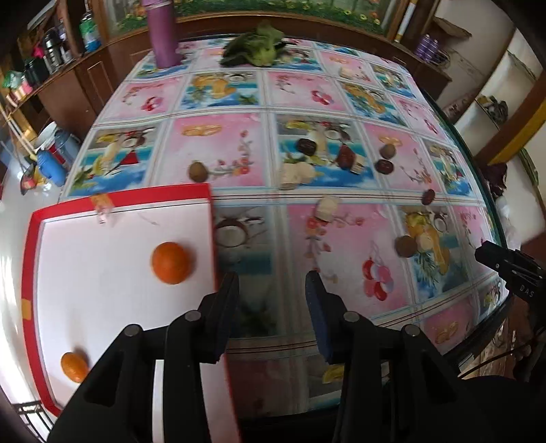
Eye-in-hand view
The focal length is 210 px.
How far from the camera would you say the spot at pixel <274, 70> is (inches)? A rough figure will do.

about 13 inches

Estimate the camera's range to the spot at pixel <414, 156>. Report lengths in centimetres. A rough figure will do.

about 28 centimetres

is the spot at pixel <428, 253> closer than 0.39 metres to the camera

yes

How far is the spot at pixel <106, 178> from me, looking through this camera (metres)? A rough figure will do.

about 0.20 metres

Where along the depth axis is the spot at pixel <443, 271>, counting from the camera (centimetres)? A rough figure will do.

about 20 centimetres

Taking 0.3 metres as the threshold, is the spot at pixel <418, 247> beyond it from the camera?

no

